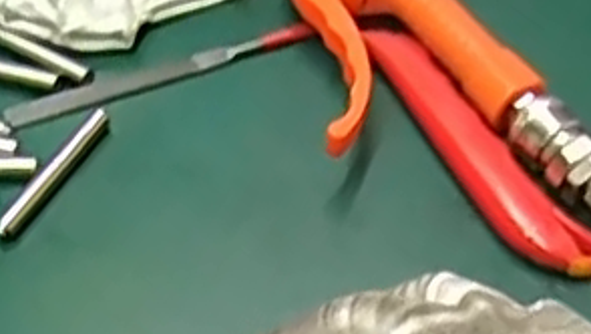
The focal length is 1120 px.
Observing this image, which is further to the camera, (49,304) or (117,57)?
(117,57)

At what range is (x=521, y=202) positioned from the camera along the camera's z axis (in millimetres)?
367

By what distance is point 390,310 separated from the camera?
292mm

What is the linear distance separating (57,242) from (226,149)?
2.64 inches

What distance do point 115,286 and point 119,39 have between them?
0.347ft

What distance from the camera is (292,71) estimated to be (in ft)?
1.375

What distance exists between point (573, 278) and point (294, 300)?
0.292 ft

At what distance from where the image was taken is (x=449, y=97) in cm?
39.5

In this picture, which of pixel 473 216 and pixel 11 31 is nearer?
pixel 473 216

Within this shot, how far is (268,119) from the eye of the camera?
0.407 meters

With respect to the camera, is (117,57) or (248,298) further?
(117,57)

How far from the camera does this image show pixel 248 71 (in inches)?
16.56

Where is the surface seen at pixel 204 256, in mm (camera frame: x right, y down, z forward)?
(-30, 29, 374)

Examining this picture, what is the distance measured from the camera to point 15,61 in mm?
426

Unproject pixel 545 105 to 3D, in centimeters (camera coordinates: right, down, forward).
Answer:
(8.4, -2.1, 37.6)

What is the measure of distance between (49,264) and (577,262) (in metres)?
0.171

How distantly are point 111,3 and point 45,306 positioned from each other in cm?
12.8

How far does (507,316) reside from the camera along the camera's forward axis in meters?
0.283

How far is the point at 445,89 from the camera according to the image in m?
0.396

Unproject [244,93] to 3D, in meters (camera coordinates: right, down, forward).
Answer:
(-0.019, -0.027, 0.415)
